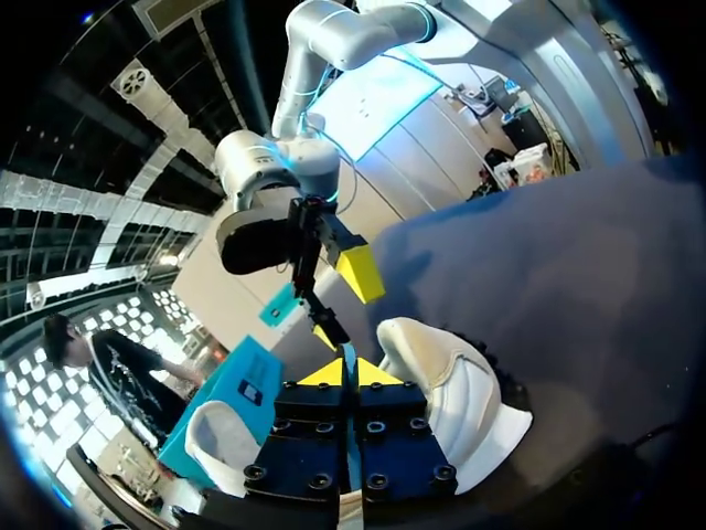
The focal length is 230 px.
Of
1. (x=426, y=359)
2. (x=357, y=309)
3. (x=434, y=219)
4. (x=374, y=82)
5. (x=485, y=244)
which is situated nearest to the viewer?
(x=426, y=359)

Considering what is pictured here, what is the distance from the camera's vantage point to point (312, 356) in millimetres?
517

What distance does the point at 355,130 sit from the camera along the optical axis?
1.661 meters

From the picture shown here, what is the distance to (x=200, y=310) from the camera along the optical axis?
2.179 m

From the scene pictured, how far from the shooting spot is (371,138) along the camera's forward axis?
1.667 metres

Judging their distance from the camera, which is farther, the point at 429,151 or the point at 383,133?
the point at 429,151

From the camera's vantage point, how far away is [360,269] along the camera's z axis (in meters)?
0.162

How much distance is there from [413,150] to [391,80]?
0.946 meters

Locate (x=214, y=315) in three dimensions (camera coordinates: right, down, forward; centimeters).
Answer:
(-148.9, 48.8, 220.2)

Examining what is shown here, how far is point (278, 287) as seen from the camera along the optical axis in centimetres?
219.5

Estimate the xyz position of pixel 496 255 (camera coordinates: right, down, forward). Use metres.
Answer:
(0.200, -0.020, 0.275)

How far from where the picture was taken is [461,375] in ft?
0.304

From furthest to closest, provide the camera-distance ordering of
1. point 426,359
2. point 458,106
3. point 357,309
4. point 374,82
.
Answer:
point 458,106, point 374,82, point 357,309, point 426,359

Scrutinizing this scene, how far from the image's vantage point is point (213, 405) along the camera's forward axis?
10.6 centimetres

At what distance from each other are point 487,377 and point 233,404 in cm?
39.9

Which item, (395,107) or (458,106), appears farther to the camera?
(458,106)

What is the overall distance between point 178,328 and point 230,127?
19.094 ft

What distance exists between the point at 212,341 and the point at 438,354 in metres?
4.280

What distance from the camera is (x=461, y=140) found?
7.333ft

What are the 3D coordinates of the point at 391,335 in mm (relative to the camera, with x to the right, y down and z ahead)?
(20, 33, 116)

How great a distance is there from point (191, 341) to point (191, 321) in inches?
125.44

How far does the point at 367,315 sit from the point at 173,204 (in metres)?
6.786

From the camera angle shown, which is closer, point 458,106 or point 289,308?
point 289,308
